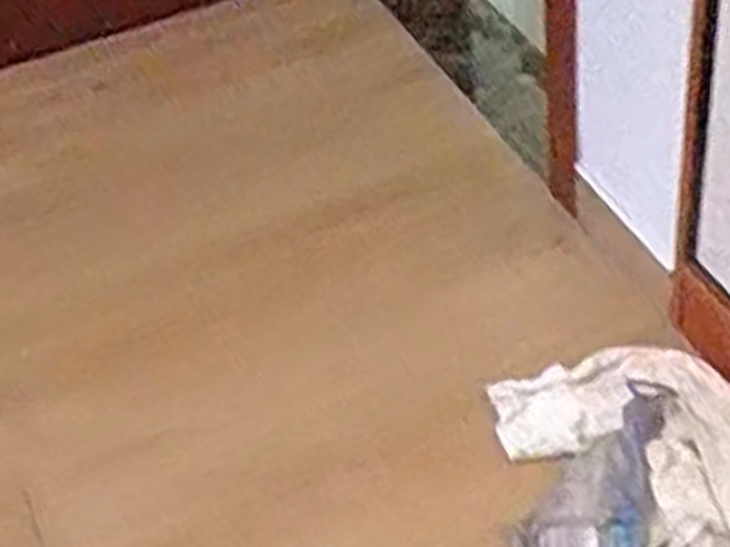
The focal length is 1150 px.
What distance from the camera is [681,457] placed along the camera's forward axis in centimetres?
113.5

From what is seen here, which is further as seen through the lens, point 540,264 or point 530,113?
point 530,113

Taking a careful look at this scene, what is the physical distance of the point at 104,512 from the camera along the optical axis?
1.410m

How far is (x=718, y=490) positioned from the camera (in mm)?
1105

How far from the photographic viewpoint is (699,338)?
4.694ft

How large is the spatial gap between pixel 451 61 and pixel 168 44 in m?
0.631

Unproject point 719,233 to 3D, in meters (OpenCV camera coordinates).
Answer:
(0.418, -0.048, 1.338)

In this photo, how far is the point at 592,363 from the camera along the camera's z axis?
1.460m

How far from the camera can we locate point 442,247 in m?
1.719

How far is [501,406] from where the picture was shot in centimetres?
143.7

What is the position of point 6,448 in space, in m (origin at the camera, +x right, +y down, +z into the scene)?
(-0.444, 0.218, 1.452)

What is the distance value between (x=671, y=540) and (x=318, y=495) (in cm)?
49.1

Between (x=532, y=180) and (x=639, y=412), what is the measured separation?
60.9 centimetres

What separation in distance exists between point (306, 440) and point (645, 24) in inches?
26.69

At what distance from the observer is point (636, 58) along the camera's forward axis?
1.424 meters

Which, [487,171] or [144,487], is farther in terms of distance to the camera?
[487,171]

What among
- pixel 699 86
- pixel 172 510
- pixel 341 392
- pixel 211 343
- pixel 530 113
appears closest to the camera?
pixel 699 86

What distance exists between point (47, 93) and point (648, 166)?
1.067 m

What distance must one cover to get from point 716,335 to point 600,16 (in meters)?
0.420

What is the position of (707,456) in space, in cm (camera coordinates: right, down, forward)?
(34.2, 18.2, 112.4)

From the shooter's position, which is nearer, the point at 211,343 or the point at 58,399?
the point at 58,399

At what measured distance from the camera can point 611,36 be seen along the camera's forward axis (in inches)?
56.02

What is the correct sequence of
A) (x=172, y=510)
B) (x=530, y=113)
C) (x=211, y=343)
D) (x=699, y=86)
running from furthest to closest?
(x=530, y=113)
(x=211, y=343)
(x=172, y=510)
(x=699, y=86)
